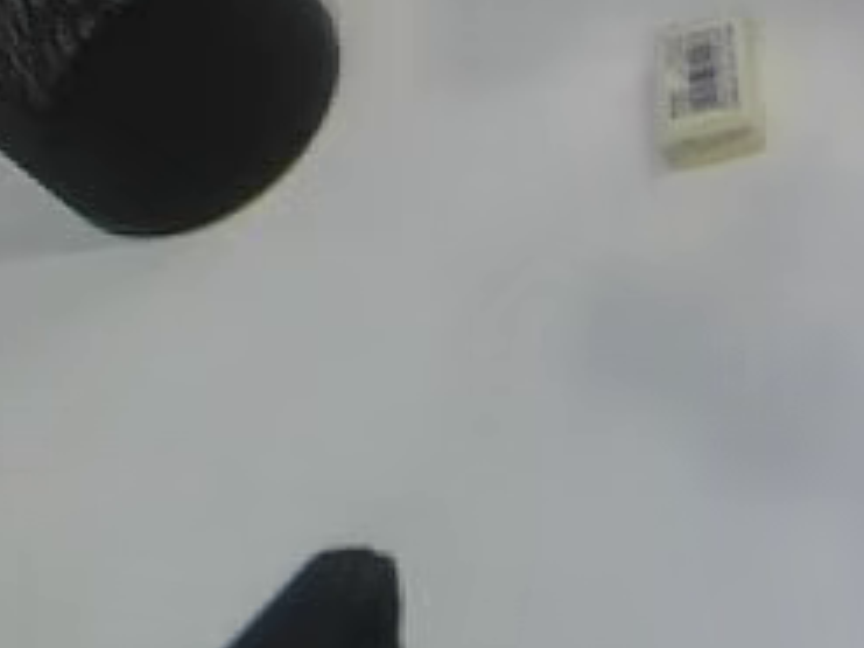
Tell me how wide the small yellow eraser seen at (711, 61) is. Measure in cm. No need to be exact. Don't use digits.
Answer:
two centimetres
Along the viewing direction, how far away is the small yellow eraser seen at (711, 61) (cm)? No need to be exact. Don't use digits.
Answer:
thirty-eight centimetres
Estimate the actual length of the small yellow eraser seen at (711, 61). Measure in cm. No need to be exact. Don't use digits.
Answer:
three centimetres
